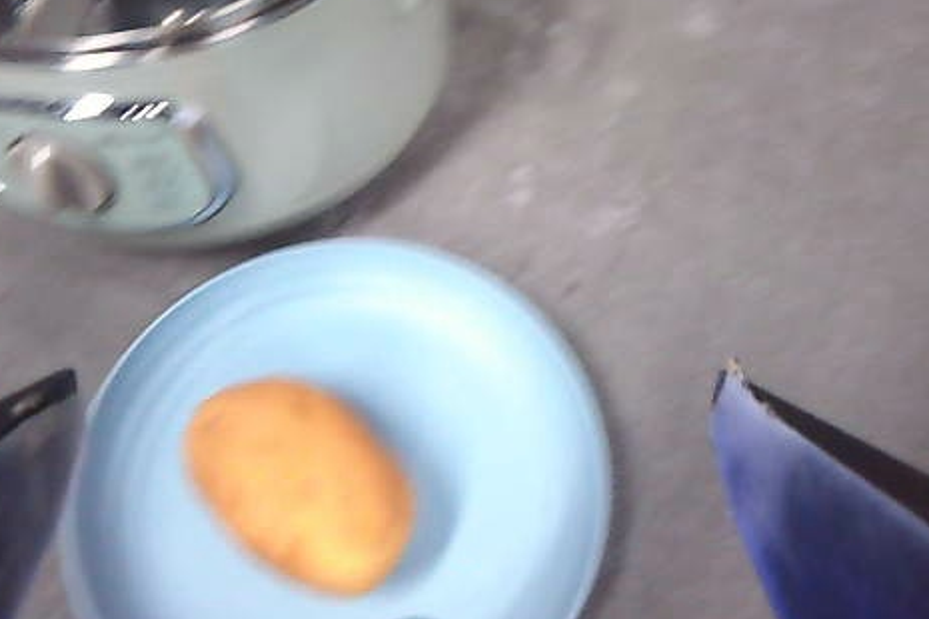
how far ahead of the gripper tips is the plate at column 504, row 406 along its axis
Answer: 19.5 cm.
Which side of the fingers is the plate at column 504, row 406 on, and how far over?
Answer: 4.2 cm to the right.
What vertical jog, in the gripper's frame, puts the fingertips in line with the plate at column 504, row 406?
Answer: 12.9 cm down.
